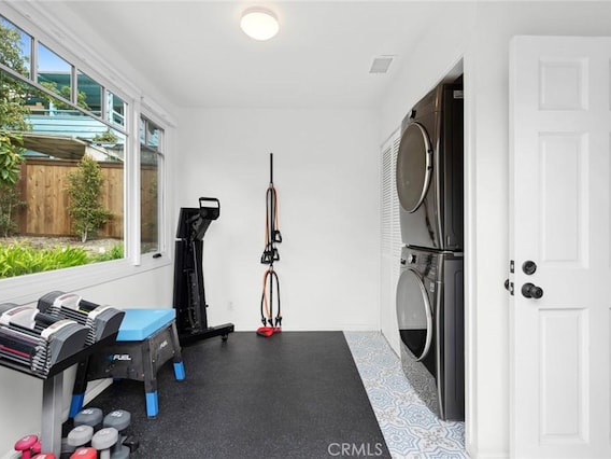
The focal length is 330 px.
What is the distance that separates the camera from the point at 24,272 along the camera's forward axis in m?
1.86

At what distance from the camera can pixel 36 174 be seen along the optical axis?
6.40 feet

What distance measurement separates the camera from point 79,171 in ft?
7.71

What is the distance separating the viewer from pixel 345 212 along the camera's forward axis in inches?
150

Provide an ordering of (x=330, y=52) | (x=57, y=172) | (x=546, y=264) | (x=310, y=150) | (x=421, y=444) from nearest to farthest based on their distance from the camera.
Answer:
(x=546, y=264), (x=421, y=444), (x=57, y=172), (x=330, y=52), (x=310, y=150)

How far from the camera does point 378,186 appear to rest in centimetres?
378

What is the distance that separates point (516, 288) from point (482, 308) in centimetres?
20

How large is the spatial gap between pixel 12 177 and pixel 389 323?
10.2ft

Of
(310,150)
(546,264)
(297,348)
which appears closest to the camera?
(546,264)

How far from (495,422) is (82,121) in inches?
124

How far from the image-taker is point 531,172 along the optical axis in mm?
1468

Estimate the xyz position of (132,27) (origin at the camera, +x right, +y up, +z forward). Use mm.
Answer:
(-1174, 1377, 2260)

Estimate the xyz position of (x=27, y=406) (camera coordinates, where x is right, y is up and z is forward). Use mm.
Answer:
(-1469, -937, 1774)

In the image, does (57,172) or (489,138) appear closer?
(489,138)

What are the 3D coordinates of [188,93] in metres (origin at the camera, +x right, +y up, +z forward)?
(-1.20, 1.41, 3.40)

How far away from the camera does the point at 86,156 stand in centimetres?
242

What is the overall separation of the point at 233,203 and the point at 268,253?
73 centimetres

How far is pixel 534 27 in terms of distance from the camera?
1.58 meters

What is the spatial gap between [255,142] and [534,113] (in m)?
2.90

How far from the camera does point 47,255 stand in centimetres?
206

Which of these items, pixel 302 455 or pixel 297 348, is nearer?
pixel 302 455

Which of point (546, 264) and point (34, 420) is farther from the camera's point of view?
point (34, 420)

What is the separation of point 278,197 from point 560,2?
2836 mm
